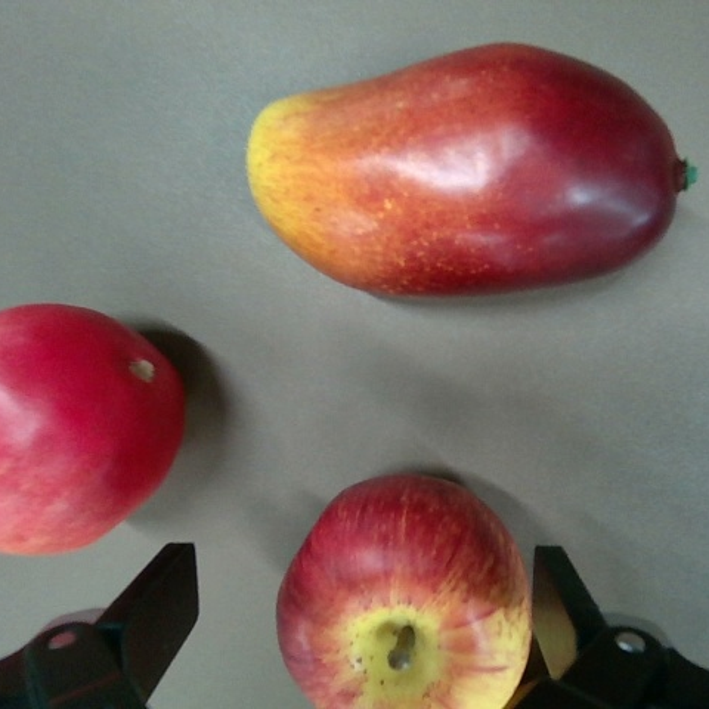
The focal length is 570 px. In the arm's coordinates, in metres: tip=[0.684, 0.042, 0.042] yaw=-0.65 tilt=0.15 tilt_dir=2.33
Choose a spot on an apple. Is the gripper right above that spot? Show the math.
Apple: at (403, 598)
Going straight down, the gripper lands at: (364, 577)
Error right in the picture: about 0.014 m
Error up in the picture: about 0.003 m
Picture right, in the arm's axes = (cos(yaw), sin(yaw)) = (cos(-0.65), sin(-0.65)) = (0.796, -0.605)
Picture up, in the arm's axes = (-sin(yaw), cos(yaw)) = (0.605, 0.796)
Move = error right * picture right + error up * picture up = 0.014 * (0.796, -0.605) + 0.003 * (0.605, 0.796) = (0.013, -0.006) m
New position = tip + move = (0.684, 0.042) + (0.013, -0.006) = (0.697, 0.036) m
Distance to move = sqrt(0.013^2 + (-0.006)^2) = 0.014 m
Lined up (within 0.02 m)? 0.014 < 0.02, so yes
